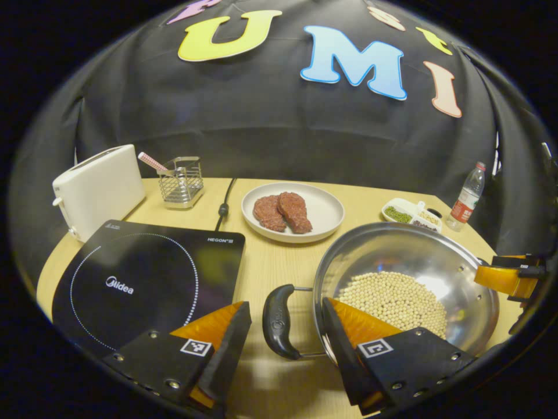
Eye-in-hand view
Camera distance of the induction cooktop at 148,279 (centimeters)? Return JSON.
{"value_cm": 16.6}
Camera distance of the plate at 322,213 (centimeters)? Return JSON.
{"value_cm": 40.3}
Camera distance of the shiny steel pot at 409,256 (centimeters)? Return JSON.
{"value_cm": 23.2}
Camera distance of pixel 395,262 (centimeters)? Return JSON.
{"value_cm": 23.6}
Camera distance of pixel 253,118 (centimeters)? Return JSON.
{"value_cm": 48.9}
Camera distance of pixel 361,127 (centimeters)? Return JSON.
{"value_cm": 49.9}
